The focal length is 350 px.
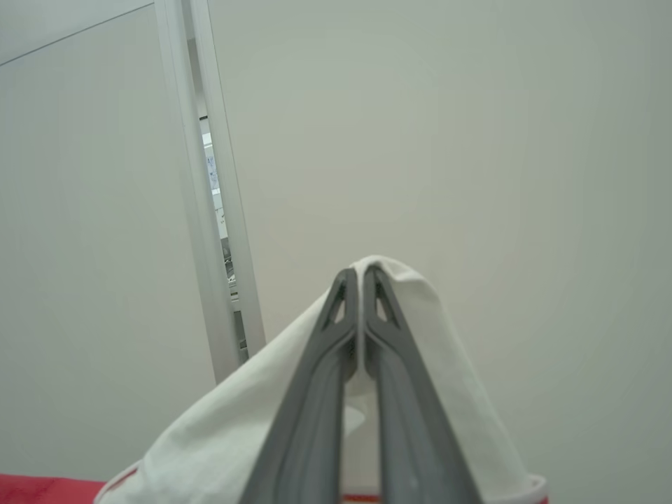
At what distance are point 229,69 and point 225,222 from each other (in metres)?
0.23

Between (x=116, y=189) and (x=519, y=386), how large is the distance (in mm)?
647

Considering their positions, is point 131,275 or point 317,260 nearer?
point 317,260

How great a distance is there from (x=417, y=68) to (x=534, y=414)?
1.524ft

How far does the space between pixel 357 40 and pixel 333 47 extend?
0.113 feet

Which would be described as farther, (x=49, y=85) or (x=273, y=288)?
(x=49, y=85)

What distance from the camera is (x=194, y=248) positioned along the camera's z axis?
20.70 inches

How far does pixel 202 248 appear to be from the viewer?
1.720 feet

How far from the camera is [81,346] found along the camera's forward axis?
557 millimetres

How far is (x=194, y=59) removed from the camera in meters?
0.53

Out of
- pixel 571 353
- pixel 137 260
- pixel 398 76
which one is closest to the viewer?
pixel 571 353

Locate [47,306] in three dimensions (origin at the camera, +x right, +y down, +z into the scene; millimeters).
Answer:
(-477, 90, 574)

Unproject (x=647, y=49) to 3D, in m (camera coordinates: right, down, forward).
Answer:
(0.389, -0.254, 0.397)

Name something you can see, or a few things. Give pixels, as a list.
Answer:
- garment (222, 433)

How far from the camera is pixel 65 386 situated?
55.9cm

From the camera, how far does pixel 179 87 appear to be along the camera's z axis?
0.53 m

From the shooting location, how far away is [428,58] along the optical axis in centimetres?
45.3

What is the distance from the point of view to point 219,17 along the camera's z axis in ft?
1.70
